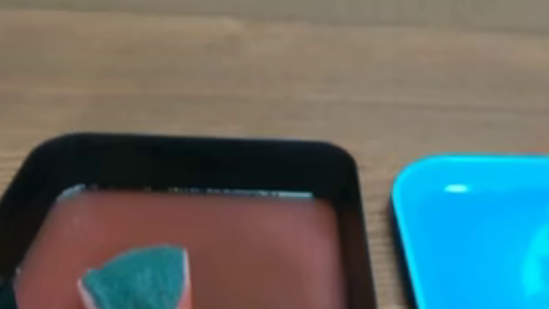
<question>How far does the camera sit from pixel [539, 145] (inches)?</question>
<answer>~16.7 in</answer>
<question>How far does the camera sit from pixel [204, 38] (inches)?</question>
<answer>~22.1 in</answer>
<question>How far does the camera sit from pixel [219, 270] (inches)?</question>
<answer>~12.6 in</answer>
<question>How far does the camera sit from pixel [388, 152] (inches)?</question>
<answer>~16.3 in</answer>
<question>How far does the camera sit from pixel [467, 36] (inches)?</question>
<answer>~22.9 in</answer>
